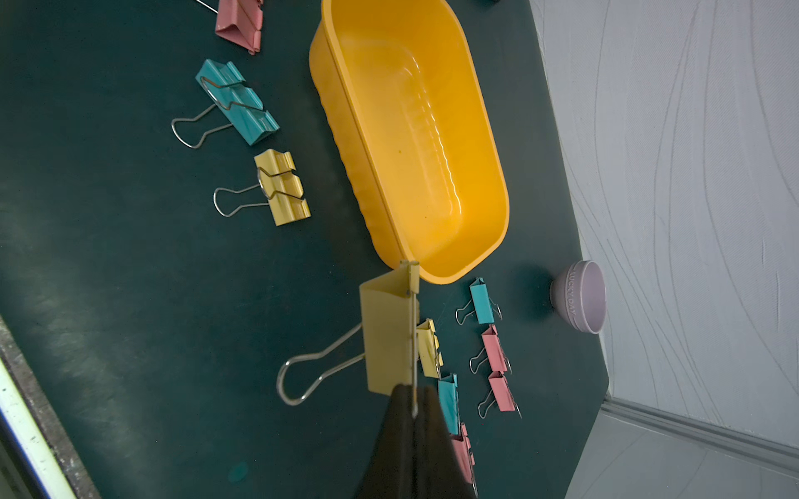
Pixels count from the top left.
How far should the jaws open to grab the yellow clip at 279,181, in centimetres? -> I'd say 2.9 cm.
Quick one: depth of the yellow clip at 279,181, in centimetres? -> It's roughly 21.3 cm from the lens.
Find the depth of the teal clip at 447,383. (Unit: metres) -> Maybe 0.317 m.
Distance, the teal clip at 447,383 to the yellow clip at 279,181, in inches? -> Best guess: 10.3 in.
